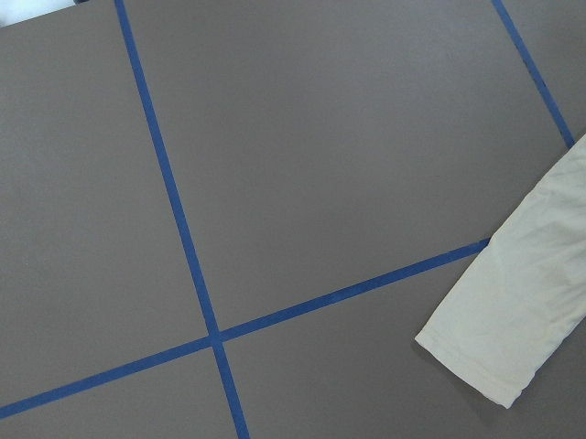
depth at the surface at (483, 80): 45.2 centimeters
depth at the surface at (298, 374): 38.8 centimeters
depth at the surface at (49, 325): 39.9 centimeters
depth at the surface at (20, 405): 38.3 centimeters
depth at the surface at (155, 401): 38.4 centimeters
depth at the surface at (182, 277): 40.8 centimeters
